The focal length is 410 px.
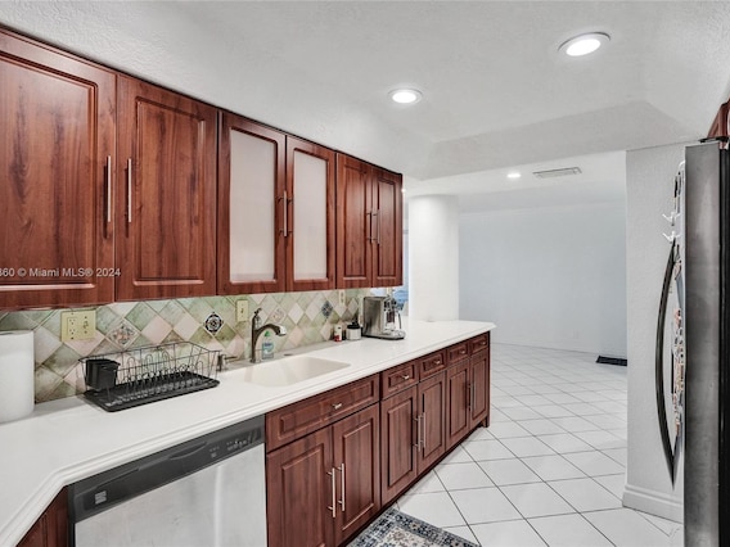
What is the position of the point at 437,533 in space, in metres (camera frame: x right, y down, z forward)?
(0.39, 1.38, 2.16)

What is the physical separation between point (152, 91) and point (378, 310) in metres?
1.89

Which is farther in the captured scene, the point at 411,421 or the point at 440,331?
the point at 440,331

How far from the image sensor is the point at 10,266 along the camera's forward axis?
49.6 inches

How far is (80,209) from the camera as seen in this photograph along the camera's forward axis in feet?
4.61

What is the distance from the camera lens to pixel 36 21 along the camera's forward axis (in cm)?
127

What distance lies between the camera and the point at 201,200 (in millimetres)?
1773

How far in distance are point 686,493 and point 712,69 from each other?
5.47 ft

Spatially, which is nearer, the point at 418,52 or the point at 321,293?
the point at 418,52

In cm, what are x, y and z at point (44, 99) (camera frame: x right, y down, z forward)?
(-104, -56, 133)

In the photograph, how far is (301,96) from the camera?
79.8 inches

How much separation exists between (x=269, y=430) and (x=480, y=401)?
232 cm

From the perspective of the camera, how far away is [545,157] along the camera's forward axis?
2.81 meters

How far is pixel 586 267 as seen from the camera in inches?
256

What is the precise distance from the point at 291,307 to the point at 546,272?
5553 mm

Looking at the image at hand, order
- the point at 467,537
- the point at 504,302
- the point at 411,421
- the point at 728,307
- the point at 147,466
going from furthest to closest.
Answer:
the point at 504,302, the point at 411,421, the point at 467,537, the point at 147,466, the point at 728,307

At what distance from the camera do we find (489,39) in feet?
5.37

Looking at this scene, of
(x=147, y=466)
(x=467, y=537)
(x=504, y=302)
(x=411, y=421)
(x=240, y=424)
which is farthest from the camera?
(x=504, y=302)

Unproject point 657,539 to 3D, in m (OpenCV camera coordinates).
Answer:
(1.54, 1.41, 2.14)

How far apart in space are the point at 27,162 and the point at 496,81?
1959 millimetres

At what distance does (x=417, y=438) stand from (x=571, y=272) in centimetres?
519

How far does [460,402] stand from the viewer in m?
3.12

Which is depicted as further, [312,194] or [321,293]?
[321,293]
